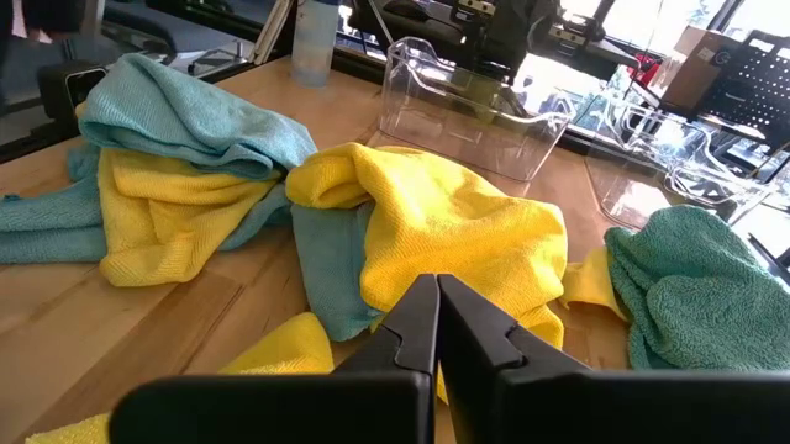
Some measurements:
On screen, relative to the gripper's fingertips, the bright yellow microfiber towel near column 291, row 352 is lower.
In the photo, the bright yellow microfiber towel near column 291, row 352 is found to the left of the gripper.
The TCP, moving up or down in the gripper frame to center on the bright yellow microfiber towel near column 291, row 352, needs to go 9.1 cm down.
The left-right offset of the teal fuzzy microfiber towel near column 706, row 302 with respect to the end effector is 23.4 cm to the right.
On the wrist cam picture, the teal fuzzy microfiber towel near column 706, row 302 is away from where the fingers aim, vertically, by 11.7 cm down.
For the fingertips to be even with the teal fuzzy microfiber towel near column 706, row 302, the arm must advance 18.1 cm.
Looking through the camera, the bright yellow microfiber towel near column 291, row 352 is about 22.3 cm away.
